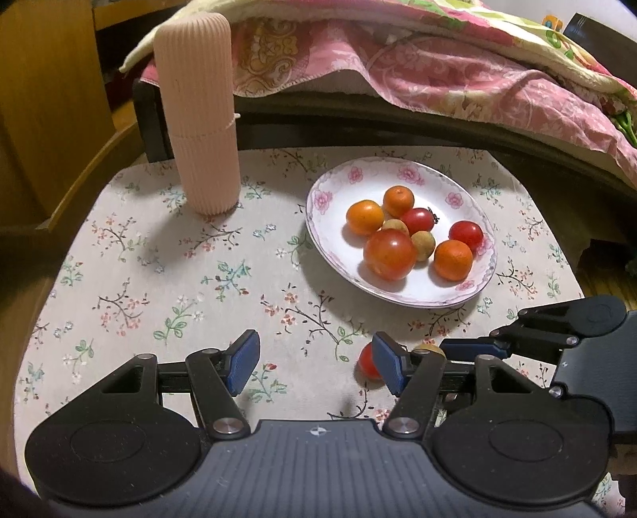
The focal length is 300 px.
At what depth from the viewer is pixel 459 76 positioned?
0.262 meters

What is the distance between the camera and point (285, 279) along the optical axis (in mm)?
249

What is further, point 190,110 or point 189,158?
point 189,158

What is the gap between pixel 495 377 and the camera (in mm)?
77

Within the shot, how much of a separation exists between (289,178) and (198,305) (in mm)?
175

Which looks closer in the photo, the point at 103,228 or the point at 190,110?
the point at 190,110

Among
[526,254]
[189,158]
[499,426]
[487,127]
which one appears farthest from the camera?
[487,127]

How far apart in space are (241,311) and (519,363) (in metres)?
0.248

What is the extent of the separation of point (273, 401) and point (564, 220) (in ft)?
2.058

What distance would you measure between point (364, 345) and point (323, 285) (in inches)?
2.38

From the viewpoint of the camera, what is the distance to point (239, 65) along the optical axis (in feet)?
0.782

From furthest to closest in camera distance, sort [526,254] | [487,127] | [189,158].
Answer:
[487,127]
[526,254]
[189,158]

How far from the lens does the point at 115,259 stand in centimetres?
24.0

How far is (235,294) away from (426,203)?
0.716 feet

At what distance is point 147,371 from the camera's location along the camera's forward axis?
0.077 m

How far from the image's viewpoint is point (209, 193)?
0.258 m

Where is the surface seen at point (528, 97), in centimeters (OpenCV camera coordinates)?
(27.9, -22.7, 27.0)

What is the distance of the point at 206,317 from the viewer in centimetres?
22.1

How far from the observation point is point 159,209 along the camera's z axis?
28.3 centimetres

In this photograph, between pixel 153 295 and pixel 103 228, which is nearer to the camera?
pixel 153 295

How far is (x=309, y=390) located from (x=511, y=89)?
15.91 inches

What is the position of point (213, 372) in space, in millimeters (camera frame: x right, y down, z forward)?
(-34, 34, 88)

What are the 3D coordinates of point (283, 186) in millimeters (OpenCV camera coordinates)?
(-37, -90, 316)
